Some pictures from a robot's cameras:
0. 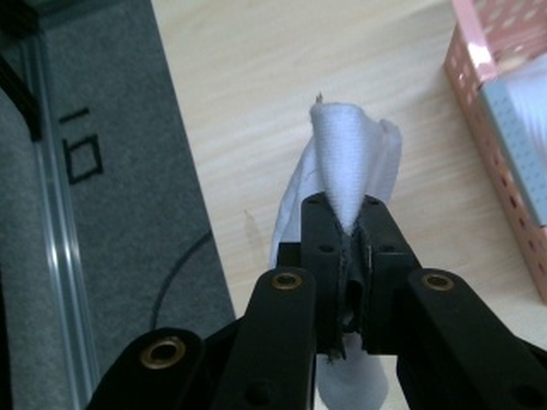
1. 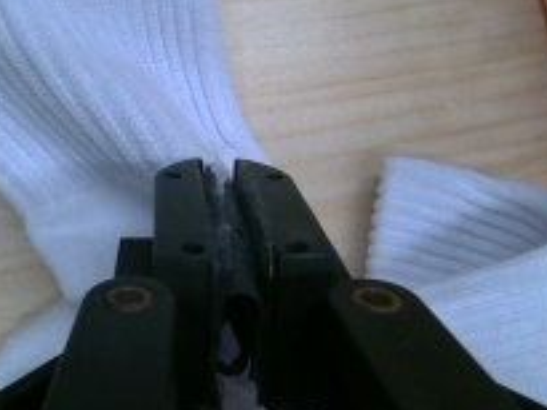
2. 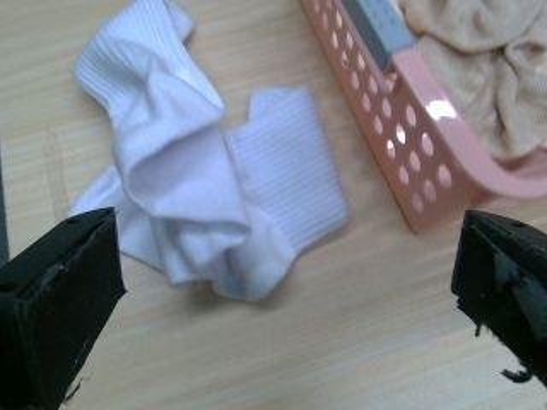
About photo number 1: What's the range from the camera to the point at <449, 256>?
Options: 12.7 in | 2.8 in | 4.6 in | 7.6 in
4.6 in
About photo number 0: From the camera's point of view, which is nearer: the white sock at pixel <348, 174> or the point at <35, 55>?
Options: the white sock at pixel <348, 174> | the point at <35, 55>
the white sock at pixel <348, 174>
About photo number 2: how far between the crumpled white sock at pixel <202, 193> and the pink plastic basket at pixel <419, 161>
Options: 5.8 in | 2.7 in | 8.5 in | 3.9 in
3.9 in
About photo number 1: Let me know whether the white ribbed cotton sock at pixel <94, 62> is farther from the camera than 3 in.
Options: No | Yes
Yes
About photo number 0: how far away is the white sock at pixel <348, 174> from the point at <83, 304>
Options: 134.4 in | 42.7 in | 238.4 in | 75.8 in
42.7 in
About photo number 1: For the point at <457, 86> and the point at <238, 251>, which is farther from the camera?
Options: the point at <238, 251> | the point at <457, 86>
the point at <457, 86>
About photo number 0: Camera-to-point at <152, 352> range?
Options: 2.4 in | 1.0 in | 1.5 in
2.4 in
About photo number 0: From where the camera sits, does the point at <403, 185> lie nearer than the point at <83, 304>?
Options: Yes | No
Yes
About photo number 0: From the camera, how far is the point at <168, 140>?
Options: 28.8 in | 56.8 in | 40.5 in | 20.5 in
40.5 in
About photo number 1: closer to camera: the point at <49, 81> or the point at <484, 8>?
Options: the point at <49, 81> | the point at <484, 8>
the point at <49, 81>
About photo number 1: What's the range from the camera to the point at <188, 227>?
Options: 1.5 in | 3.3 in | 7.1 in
3.3 in
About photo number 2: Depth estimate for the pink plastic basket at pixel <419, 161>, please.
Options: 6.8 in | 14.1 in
6.8 in
